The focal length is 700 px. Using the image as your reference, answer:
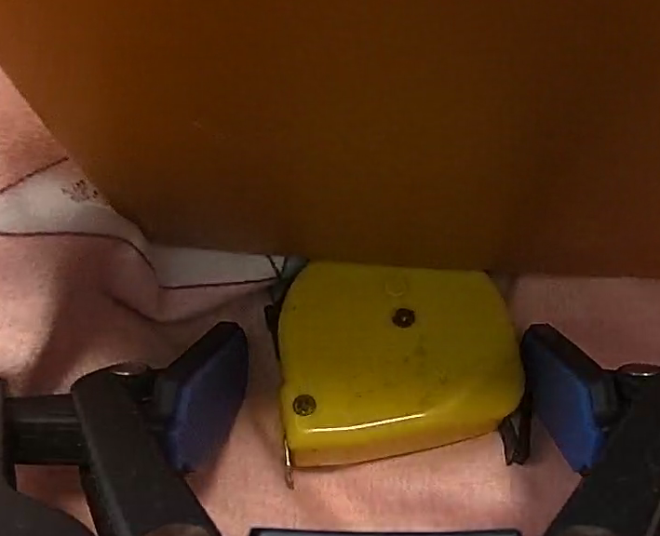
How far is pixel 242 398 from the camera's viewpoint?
0.461ft

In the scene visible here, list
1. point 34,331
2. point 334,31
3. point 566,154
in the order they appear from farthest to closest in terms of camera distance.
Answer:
point 34,331 → point 566,154 → point 334,31

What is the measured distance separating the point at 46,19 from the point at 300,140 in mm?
39

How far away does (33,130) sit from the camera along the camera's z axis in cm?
11.3

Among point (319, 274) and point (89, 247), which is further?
point (319, 274)

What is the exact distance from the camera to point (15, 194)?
0.110 m

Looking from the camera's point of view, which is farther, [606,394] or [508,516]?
[508,516]

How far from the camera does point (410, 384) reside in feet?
0.469

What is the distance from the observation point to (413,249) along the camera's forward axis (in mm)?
140

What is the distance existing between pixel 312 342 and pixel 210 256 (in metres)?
0.030

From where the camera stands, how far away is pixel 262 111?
0.087 metres

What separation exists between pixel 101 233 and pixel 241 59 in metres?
0.067

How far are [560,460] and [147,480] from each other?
10.1cm

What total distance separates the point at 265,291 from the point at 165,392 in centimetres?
5.6

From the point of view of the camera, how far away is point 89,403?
9.5 cm

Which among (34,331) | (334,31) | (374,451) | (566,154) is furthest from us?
(374,451)

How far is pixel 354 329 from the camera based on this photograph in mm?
149

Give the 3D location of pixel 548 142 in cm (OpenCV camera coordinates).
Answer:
(2.9, -1.6, 8.8)

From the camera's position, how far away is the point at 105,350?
0.137m

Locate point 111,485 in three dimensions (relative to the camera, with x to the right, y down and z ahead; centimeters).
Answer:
(-2.6, 2.6, 7.7)

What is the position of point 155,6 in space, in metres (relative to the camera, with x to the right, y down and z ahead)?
(-0.018, -0.026, 0.067)

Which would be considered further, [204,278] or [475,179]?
[204,278]

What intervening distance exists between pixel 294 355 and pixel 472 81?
8.6 cm
